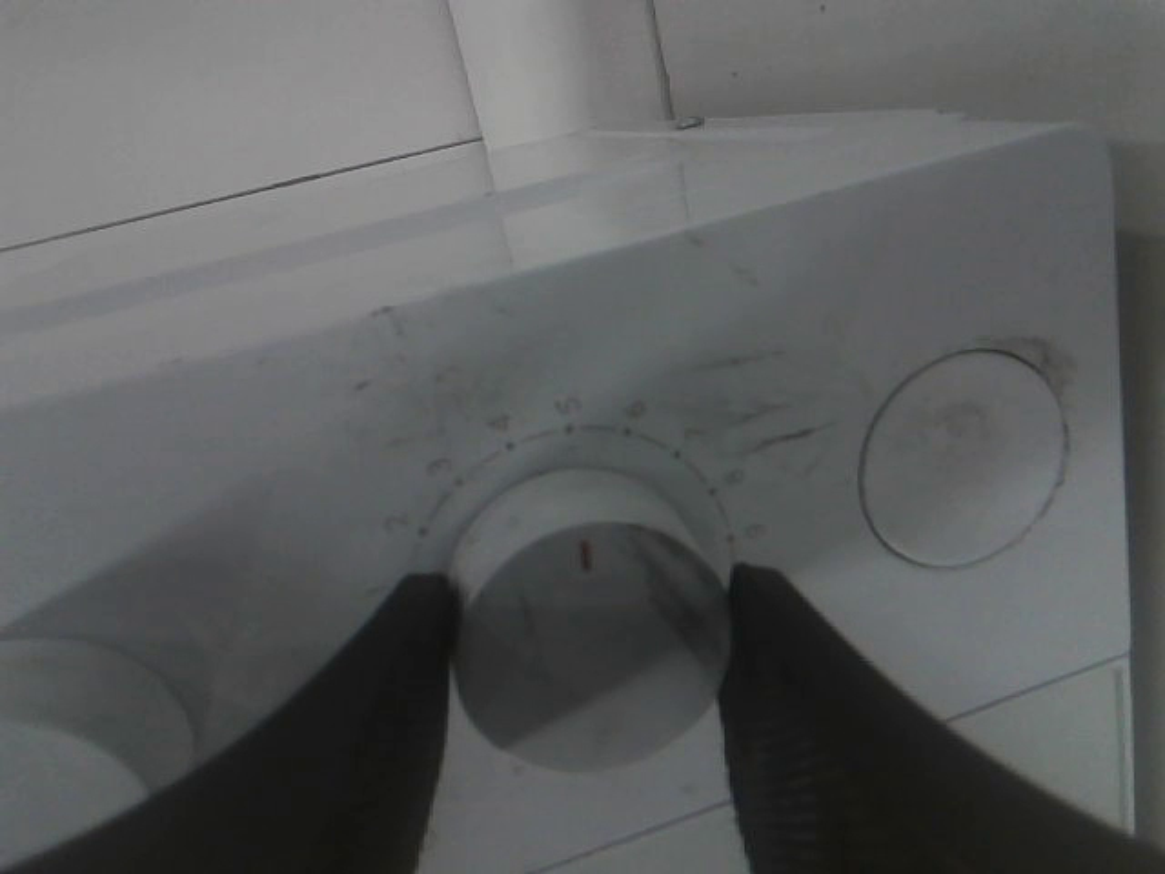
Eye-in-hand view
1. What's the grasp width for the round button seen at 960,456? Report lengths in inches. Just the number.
1.4
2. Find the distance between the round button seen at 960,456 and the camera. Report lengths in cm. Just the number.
14.5
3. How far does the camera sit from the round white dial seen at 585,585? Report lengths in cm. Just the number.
11.4
